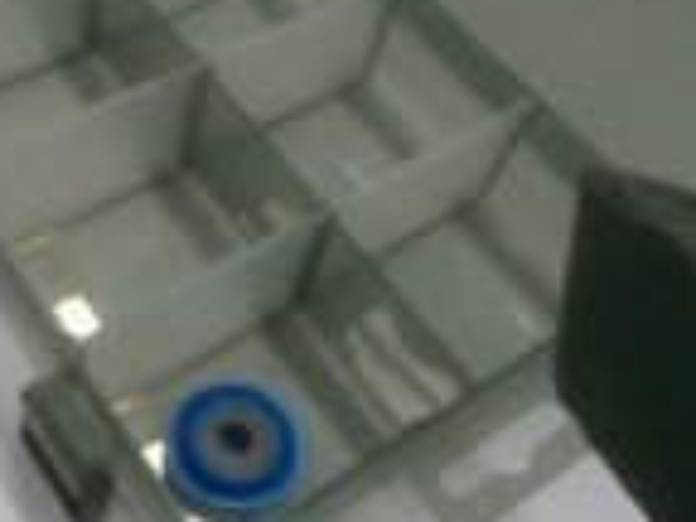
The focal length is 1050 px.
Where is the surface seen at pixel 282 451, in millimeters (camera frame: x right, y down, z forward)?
(-15, 41, 235)

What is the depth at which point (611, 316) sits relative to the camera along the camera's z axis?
99 millimetres

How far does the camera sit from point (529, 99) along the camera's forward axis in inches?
10.28

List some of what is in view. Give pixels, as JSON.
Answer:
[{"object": "blue ring", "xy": [239, 442]}]

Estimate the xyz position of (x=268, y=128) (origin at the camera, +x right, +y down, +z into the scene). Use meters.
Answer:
(-0.022, -0.037, 0.290)

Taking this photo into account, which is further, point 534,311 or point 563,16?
point 563,16

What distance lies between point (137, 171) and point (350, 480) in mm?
103

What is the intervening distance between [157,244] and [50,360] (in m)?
0.064

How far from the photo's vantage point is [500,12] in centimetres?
33.4

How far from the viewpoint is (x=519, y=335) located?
27.5 cm

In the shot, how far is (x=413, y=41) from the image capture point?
294 mm

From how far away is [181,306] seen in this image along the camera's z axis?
22.0 centimetres

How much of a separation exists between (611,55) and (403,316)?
14.9 cm

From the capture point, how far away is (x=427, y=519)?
0.244 metres

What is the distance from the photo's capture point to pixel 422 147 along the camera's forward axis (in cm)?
29.9

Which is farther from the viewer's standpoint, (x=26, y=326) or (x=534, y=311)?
(x=534, y=311)

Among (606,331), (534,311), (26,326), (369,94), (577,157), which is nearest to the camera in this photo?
(606,331)

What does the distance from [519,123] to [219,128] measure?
0.072m
